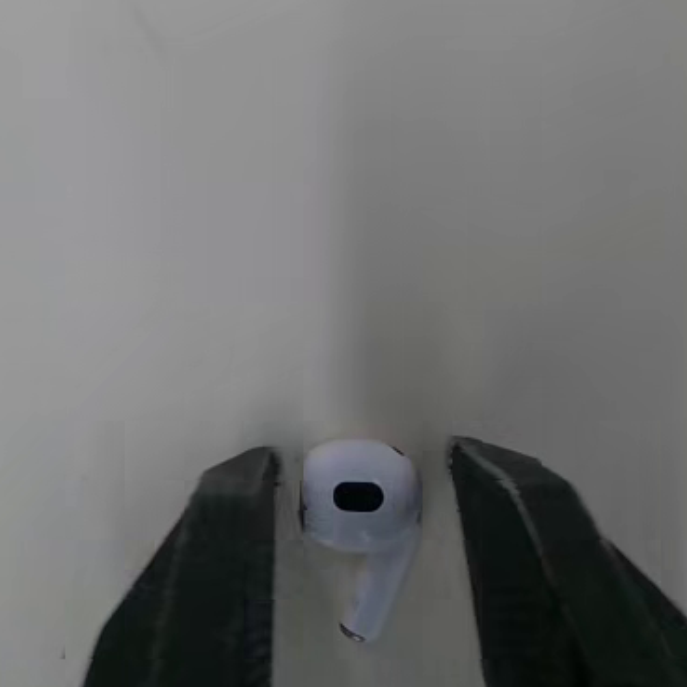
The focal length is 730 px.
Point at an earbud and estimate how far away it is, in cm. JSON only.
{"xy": [360, 492], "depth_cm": 9.9}
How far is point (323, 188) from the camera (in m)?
0.094
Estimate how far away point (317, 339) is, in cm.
9.9
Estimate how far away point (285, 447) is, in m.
0.103
